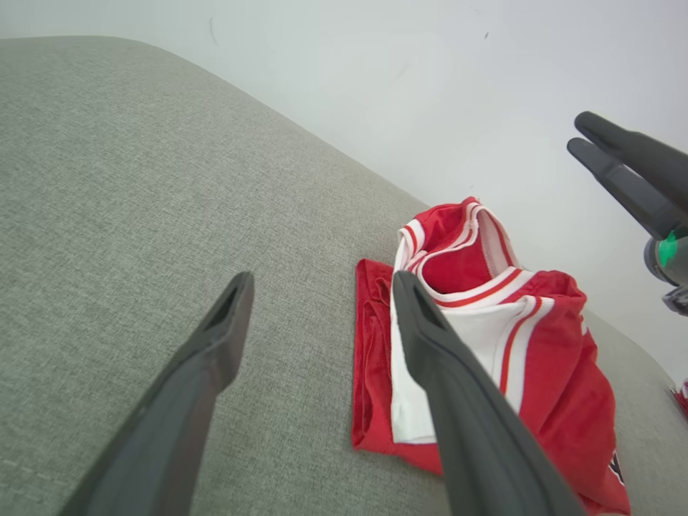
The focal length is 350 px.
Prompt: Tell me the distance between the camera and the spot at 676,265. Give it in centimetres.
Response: 19

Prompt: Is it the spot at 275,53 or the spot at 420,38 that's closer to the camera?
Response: spot at 420,38

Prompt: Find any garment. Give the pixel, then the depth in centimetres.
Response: 541,344, 20 cm

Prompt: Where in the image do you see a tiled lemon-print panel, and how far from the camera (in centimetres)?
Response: no tiled lemon-print panel visible

